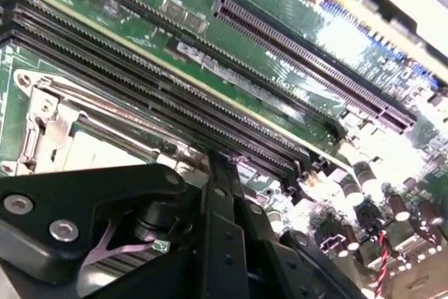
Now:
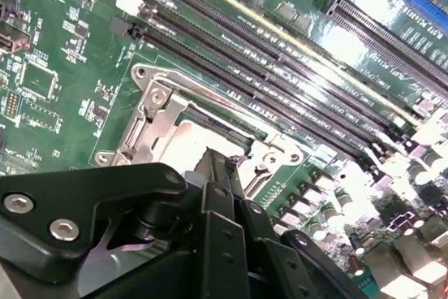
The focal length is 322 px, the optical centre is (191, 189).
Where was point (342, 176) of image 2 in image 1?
[269, 192]
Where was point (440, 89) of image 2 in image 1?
[360, 105]
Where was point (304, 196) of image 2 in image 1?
hidden
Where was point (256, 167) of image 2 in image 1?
hidden
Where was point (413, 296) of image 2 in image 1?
out of view
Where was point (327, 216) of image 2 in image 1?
hidden
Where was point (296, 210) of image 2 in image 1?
hidden
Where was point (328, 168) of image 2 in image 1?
[251, 183]
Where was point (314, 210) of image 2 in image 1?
hidden
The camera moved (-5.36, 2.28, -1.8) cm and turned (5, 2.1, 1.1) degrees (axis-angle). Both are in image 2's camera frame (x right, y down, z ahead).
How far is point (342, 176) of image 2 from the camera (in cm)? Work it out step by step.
Same point in image 1: (269, 192)
Lens distortion: small
Corrected for the turn = (269, 192) rotated by (-5, -2.1, -1.1) degrees = (257, 219)
Shift in x = 257 − 342 = -85 px
Pixels from centre = 257 − 191 = 66 px
Depth = (focal length × move right − pixels from centre × move ahead) / shift = (322 × (-5.36) − 66 × (-1.8)) / (-85) = (-1725.92 − (-118.8)) / (-85) = -1607.12 / (-85) = 18.9 cm
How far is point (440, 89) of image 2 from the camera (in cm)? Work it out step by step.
Same point in image 1: (360, 105)
Lens distortion: small
Corrected for the turn = (360, 105) rotated by (-5, -2.1, -1.1) degrees = (341, 133)
Shift in x = 341 − 440 = -99 px
Pixels from centre = 341 − 191 = 150 px
Depth = (focal length × move right − pixels from centre × move ahead) / shift = (322 × (-5.36) − 150 × (-1.8)) / (-99) = (-1725.92 − (-270)) / (-99) = -1455.92 / (-99) = 14.7 cm
